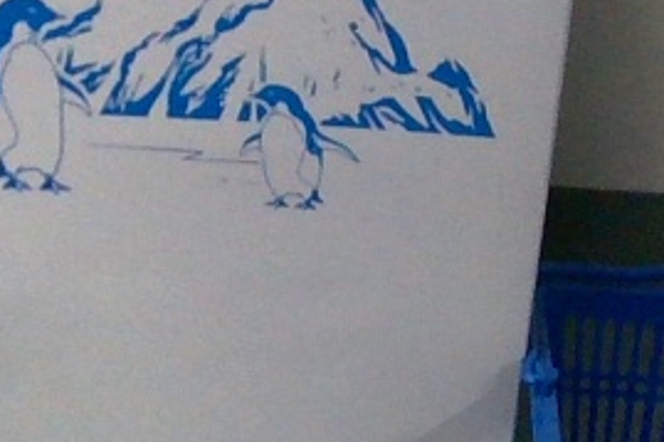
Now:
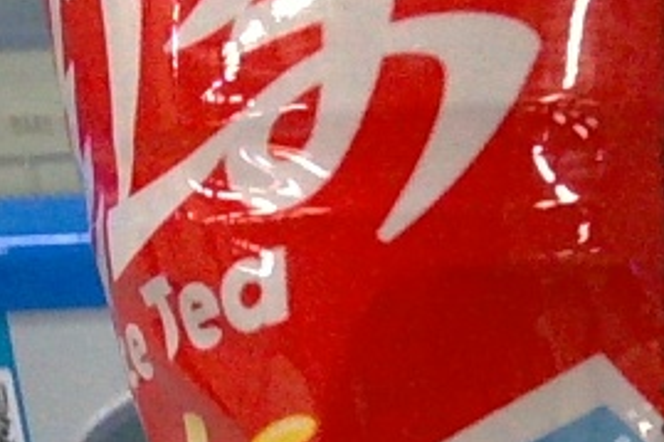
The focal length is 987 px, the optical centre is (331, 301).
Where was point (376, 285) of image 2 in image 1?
moved
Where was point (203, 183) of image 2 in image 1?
moved
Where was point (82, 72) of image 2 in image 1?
moved
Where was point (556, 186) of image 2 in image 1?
out of view
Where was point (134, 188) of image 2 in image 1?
moved
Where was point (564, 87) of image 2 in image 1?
out of view
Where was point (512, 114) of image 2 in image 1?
out of view
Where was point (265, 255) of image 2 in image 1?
moved
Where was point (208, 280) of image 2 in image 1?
moved
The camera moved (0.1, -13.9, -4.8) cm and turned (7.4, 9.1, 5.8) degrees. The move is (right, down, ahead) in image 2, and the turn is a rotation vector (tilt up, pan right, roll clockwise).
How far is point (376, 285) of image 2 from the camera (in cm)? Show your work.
In image 1: it moved, so can't triangulate
Estimated depth ≈ 6.3 cm
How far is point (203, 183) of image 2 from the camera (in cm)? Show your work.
In image 1: it moved, so can't triangulate
Estimated depth ≈ 6.6 cm
